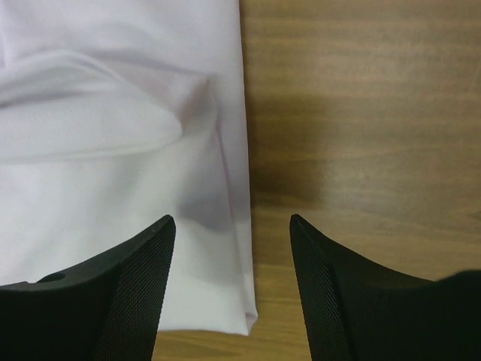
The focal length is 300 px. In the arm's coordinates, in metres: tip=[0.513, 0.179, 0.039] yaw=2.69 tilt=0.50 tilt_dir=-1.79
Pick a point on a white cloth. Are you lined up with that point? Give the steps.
White cloth: at (122, 114)
Spot straight below the gripper: (235, 207)
Error right in the picture ≈ -0.046 m
Error up in the picture ≈ 0.053 m
Picture right, in the arm's axes = (cos(yaw), sin(yaw)) = (cos(2.69), sin(2.69)) = (-0.900, 0.436)
Picture up, in the arm's axes = (-sin(yaw), cos(yaw)) = (-0.436, -0.900)
Move = error right × picture right + error up × picture up = -0.046 × (-0.900, 0.436) + 0.053 × (-0.436, -0.900) = (0.018, -0.068) m
Target = tip + move = (0.513, 0.179) + (0.018, -0.068) = (0.531, 0.111) m
Distance to move = √(0.018² + (-0.068)²) = 0.070 m
Lined up (within 0.02 m)? 0.070 ≥ 0.02, so no
